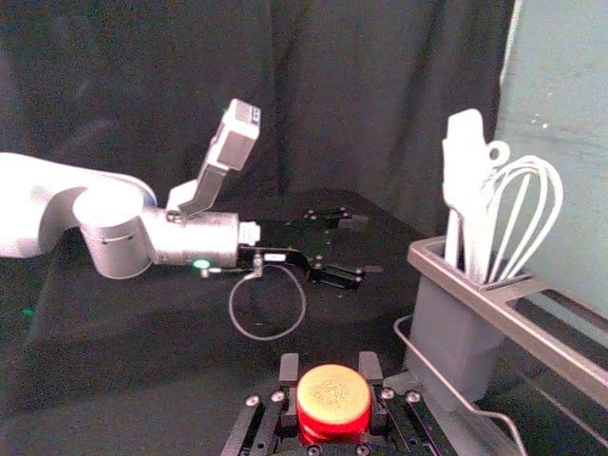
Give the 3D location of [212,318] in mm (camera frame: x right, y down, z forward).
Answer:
(-111, 110, 457)

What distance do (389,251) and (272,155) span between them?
324mm

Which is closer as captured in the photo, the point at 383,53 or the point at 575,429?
the point at 575,429

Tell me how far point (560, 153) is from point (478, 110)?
0.185 metres

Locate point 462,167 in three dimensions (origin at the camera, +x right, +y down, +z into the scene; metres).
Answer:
(0.107, -0.041, 0.252)

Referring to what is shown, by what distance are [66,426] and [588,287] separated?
0.853m

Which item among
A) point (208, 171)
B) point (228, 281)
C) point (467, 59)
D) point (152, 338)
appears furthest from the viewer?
point (467, 59)

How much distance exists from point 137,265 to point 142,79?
429mm

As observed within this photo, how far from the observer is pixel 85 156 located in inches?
27.22

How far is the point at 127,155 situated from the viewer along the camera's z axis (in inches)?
27.95

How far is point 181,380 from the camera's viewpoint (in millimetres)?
373

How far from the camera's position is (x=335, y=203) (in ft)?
2.667

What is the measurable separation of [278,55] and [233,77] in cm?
9.6

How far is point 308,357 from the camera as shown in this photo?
40.4 centimetres

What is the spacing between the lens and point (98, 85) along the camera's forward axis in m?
0.641

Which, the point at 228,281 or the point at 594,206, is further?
the point at 594,206

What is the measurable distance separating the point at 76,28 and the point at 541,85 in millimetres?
849

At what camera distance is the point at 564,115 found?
70.4cm

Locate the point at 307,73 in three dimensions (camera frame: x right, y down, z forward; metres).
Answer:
(0.008, -0.307, 0.736)

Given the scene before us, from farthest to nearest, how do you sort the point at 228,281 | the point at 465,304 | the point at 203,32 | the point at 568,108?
the point at 568,108 > the point at 203,32 > the point at 228,281 > the point at 465,304

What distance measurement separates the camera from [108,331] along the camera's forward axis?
1.407 feet

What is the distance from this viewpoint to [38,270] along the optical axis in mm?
751

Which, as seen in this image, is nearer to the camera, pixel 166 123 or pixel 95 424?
pixel 95 424
